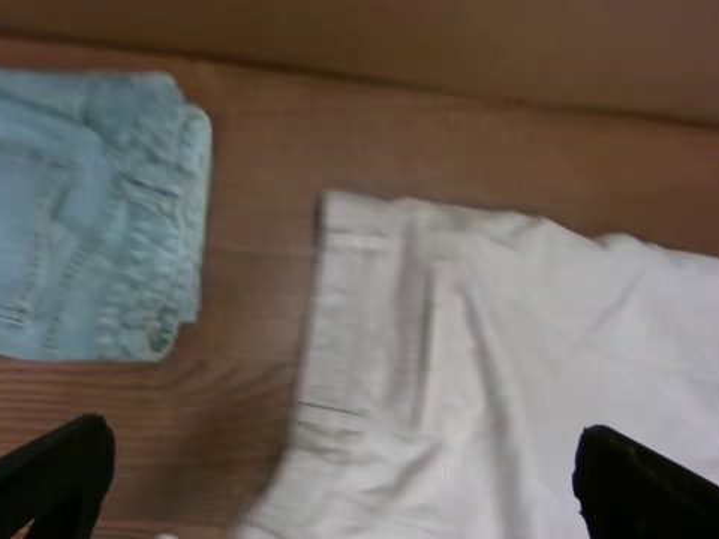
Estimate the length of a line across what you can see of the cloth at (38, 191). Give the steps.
Real span: about 21.6 cm
Endpoints: (38, 72), (38, 358)
Span in the image = 358 - 72 = 286 px
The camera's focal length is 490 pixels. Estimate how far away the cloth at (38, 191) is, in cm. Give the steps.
Depth = focal length * real span / span in the image = 490 * 21.6 / 286 = 37.0 cm
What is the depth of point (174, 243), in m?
0.368
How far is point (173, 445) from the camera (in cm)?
37.6
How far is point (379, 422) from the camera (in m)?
0.398
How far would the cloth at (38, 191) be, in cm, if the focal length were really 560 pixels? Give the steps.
Depth = focal length * real span / span in the image = 560 * 21.6 / 286 = 42.3 cm
